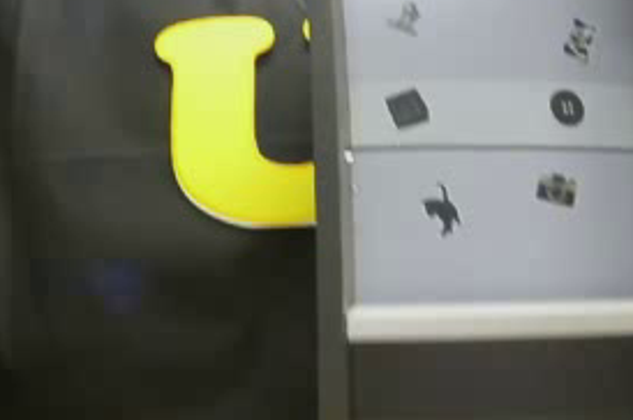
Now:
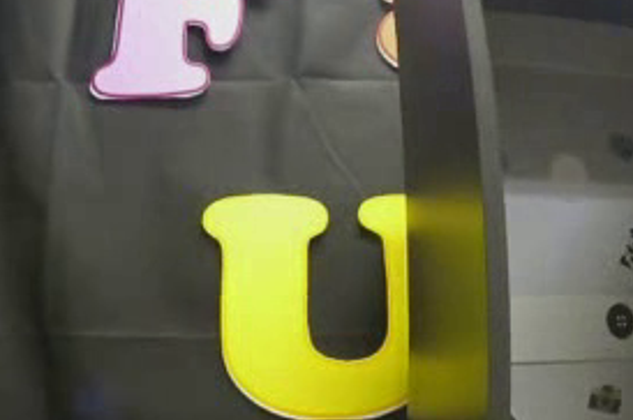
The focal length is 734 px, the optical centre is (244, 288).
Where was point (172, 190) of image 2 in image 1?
[130, 26]
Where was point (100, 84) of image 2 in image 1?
out of view
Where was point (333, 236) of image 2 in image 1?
[280, 51]
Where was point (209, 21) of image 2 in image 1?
out of view
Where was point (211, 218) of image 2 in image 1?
[162, 43]
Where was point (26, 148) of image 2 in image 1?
out of view
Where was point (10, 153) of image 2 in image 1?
out of view
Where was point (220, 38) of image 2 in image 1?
out of view
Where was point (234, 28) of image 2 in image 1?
out of view
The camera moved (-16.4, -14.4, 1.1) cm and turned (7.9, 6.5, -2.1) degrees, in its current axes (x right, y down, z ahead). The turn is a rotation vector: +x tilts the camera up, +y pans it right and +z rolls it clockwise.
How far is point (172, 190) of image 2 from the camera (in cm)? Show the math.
Match in image 1: (130, 26)
Lens distortion: too large to triangulate
Estimated depth ≈ 99.8 cm
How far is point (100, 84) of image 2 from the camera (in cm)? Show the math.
Match in image 1: out of view, so can't triangulate
Estimated depth ≈ 105.7 cm
